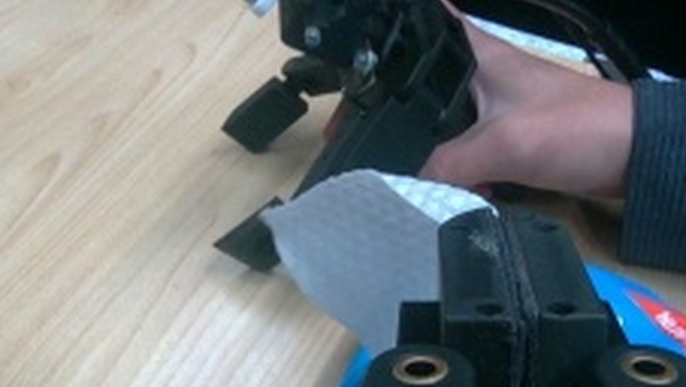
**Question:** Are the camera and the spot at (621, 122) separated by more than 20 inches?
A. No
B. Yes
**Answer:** A

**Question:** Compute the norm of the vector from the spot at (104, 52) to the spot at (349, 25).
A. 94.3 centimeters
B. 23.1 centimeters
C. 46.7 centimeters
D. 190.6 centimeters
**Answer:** B

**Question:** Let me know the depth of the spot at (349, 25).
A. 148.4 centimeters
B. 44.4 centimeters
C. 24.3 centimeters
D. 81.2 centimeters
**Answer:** C

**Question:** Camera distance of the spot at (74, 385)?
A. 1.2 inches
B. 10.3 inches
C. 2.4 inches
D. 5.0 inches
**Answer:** B

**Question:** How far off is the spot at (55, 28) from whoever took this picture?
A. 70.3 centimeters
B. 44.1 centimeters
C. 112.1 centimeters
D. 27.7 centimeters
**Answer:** B

